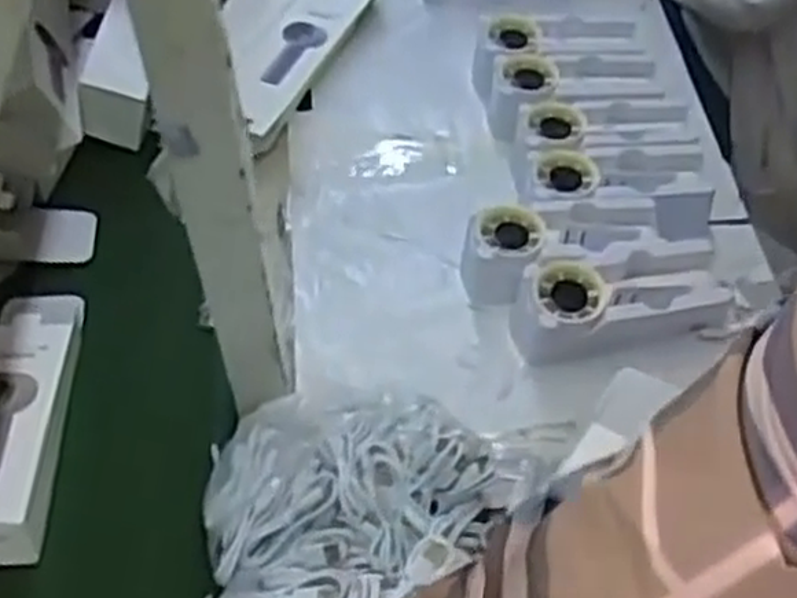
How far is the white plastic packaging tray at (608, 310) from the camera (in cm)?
80.3
